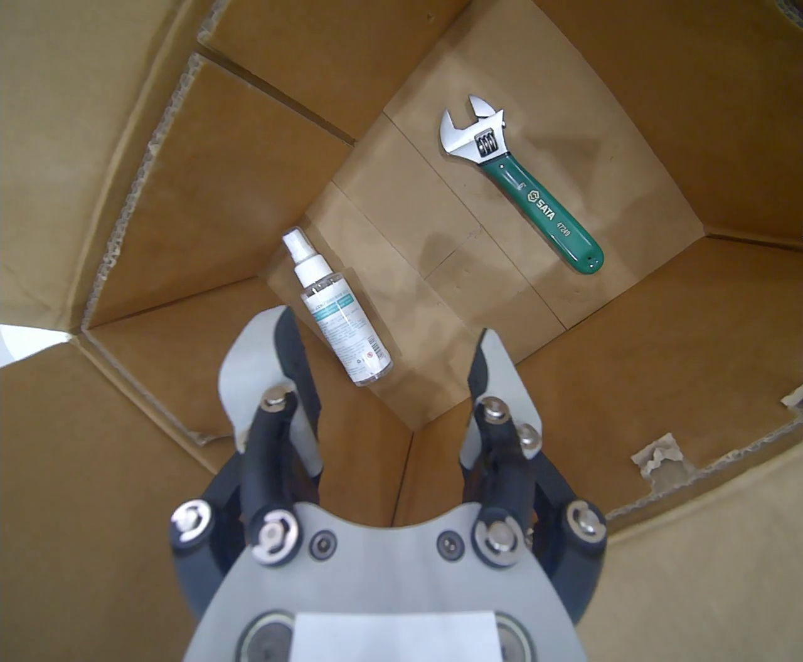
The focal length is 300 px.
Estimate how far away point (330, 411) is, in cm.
24.7
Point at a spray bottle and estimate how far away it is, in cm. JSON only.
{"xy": [335, 313], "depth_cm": 24.2}
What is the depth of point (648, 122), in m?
0.170
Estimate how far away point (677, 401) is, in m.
0.124
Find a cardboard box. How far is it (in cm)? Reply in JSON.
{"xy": [126, 155], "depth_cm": 10.4}
